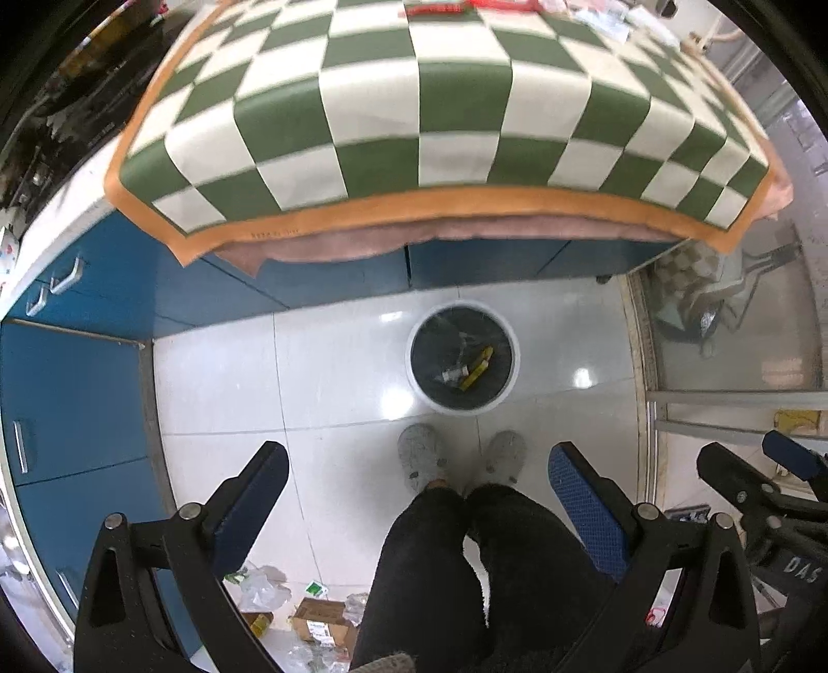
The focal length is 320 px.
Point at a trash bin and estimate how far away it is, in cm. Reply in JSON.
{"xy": [461, 361], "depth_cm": 81.6}
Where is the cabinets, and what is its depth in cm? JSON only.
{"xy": [331, 279], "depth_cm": 67.2}
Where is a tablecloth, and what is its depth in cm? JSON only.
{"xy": [440, 114], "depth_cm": 21.1}
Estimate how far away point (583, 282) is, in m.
0.947
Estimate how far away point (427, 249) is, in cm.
57.3
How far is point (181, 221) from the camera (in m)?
0.271
